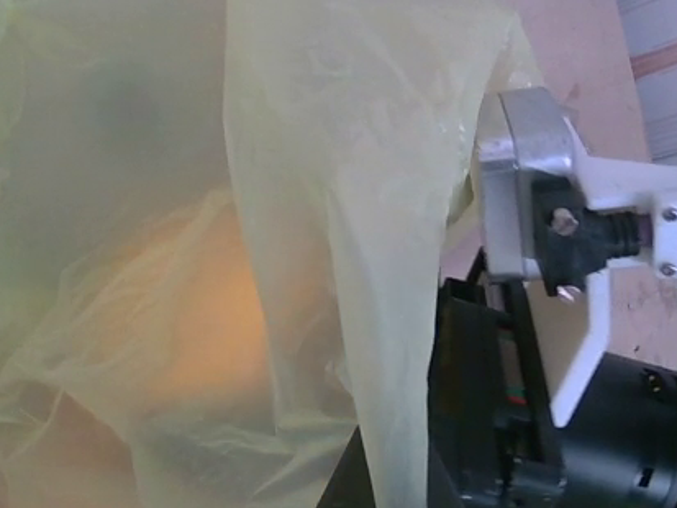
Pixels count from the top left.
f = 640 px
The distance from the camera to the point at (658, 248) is five inches.
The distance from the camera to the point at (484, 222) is six inches.
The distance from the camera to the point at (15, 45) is eleven inches.
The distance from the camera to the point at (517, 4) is twenty-two inches.
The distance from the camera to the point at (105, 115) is eleven inches.
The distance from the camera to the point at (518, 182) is six inches.
